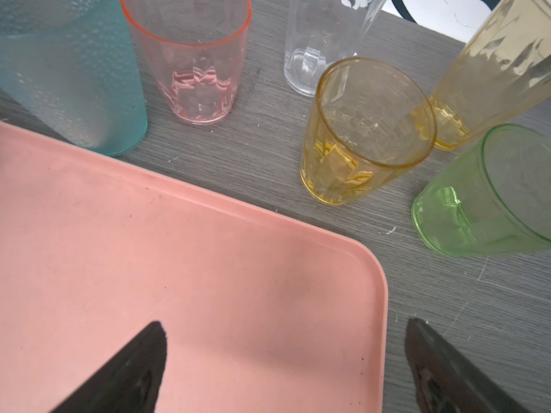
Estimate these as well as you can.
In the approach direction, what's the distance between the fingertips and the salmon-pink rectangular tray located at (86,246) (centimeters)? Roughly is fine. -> 8 cm in the pointing direction.
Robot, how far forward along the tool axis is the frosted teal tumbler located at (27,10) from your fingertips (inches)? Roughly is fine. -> The frosted teal tumbler located at (27,10) is 5 in ahead.
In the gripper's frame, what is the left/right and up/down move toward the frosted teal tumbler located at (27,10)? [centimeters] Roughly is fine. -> The alignment correction needed for the frosted teal tumbler located at (27,10) in the gripper's frame is 16 cm left and 10 cm up.
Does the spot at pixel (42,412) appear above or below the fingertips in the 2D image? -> The spot at pixel (42,412) appears below the fingertips in the 2D image.
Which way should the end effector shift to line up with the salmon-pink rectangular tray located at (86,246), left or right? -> Left, that's it.
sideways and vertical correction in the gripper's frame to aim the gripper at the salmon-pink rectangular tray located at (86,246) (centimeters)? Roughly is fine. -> To center the salmon-pink rectangular tray located at (86,246) on the tool axis, the gripper moves 14 cm left and 3 cm down.
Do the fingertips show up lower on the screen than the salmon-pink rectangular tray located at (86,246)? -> Yes.
